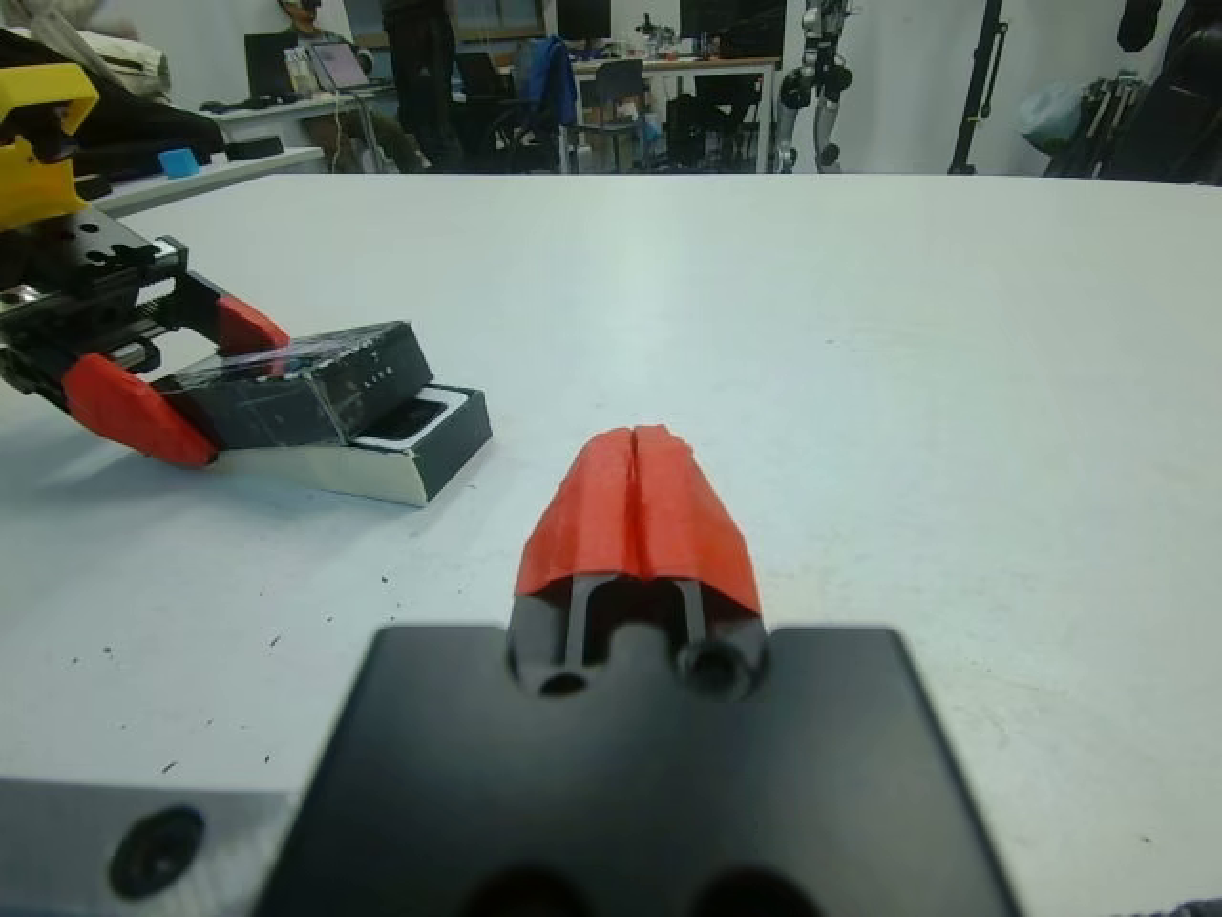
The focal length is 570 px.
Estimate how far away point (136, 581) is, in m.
0.174
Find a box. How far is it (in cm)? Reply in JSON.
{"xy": [316, 390], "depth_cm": 18.0}
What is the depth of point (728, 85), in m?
2.469
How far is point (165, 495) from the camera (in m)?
0.210
